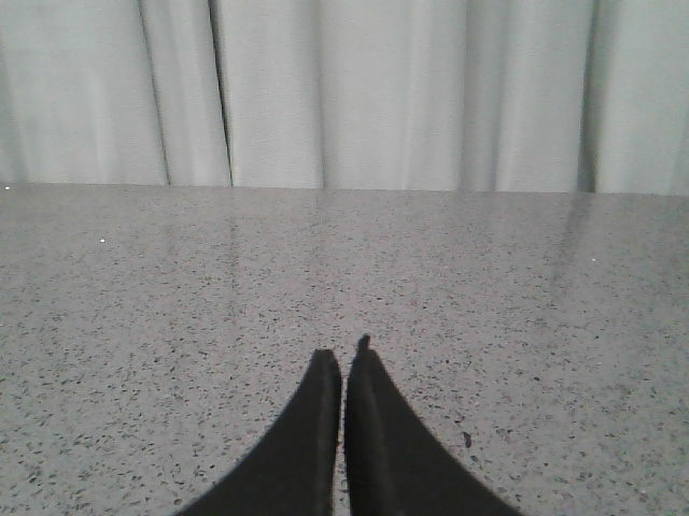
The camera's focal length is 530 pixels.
depth gap the point at (228, 61) vs the point at (300, 295) (centimetres)	21
the point at (649, 47) distance to camera (centimetres)	56
Euclidean distance the point at (377, 254) to the point at (87, 415) (centimetres)	25
camera depth of the point at (87, 415) (centimetres)	25
